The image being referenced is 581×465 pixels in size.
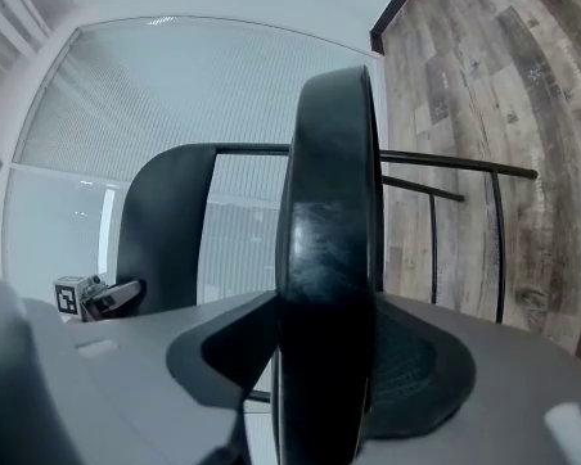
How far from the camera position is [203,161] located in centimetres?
33.7

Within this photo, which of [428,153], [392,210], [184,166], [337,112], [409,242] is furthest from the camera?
[392,210]

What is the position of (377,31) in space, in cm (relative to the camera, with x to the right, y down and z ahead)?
(60.0, -149.2, 87.7)

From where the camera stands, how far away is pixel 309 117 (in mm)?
99

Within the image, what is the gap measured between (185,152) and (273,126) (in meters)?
0.635

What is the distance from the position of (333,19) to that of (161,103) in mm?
1278

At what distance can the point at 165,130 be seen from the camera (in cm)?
78.6

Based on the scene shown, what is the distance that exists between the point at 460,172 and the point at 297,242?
2.412 feet

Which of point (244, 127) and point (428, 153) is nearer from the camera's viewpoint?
point (428, 153)

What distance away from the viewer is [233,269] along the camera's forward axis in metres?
0.854

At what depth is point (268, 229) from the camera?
86.9 centimetres

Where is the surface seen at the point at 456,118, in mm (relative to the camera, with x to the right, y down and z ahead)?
(612, -408, 475)

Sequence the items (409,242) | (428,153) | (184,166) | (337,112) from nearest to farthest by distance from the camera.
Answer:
(337,112), (184,166), (428,153), (409,242)

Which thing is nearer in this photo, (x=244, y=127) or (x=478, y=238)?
(x=478, y=238)

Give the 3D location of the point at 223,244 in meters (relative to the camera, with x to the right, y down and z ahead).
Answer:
(-0.293, 0.056, 0.846)

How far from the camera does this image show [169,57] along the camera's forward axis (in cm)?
75.8

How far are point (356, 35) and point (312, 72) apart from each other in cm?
58.2

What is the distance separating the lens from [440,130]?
0.564 metres

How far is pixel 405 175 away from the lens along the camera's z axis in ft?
2.625

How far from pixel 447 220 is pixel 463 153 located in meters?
0.253

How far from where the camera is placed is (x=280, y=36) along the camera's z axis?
0.829m

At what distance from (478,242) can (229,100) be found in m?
1.200
